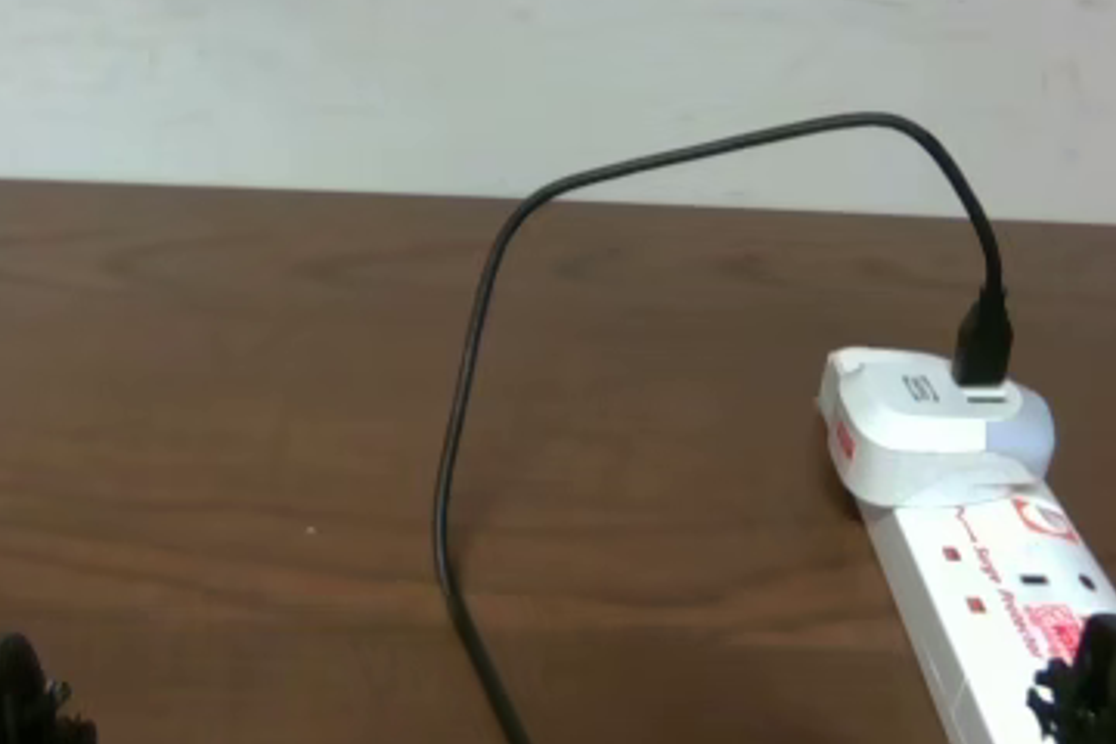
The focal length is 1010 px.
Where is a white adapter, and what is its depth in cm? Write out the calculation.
Pixel: (940, 447)
Edges: (899, 614), (1080, 539)
Span in the image = √((1080 - 899)² + (614 - 539)²) = 196 px
Actual span ≈ 6.2 cm
Depth = focal length × actual span / span in the image = 1010 × 6.2 / 196 = 31.9 cm
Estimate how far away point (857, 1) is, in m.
0.55
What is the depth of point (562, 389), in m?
0.43
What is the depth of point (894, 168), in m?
0.60
